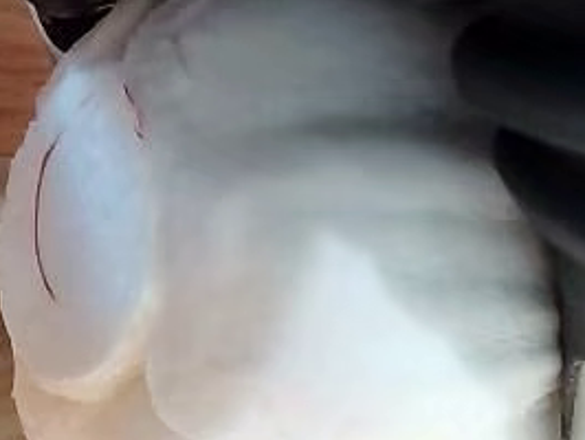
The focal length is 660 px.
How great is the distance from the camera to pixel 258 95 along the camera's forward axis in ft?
0.25

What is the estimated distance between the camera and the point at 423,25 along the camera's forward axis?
2.93 inches

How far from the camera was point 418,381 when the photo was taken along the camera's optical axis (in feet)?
0.23

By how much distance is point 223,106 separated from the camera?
7.7 cm

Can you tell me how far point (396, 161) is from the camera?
2.83 inches

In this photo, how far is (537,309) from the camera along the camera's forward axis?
71 mm

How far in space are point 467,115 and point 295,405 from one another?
3.7cm

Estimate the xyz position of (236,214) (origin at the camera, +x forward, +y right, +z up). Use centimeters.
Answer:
(7.5, -0.6, 0.0)

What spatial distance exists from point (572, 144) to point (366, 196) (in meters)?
0.02

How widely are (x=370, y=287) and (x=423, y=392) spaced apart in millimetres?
13

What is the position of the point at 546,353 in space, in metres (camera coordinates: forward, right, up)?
(0.071, 0.028, -0.015)

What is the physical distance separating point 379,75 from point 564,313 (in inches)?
1.27

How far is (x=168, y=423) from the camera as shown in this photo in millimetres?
79

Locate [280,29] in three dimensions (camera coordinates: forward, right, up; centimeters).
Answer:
(7.6, -0.1, 2.0)

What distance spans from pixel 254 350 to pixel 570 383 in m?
0.04

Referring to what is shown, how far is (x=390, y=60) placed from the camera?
0.244ft

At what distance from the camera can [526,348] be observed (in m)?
0.07
